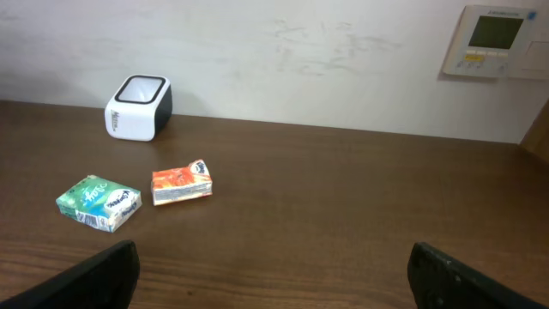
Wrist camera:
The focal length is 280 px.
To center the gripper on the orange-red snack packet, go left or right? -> Left
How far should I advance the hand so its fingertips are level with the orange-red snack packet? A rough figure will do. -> 0.24 meters
